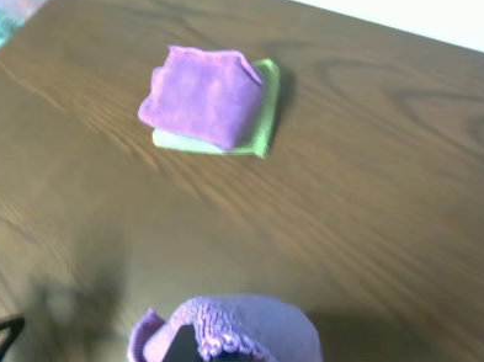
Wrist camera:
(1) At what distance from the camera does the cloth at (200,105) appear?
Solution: 50cm
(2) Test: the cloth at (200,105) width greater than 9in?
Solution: Nope
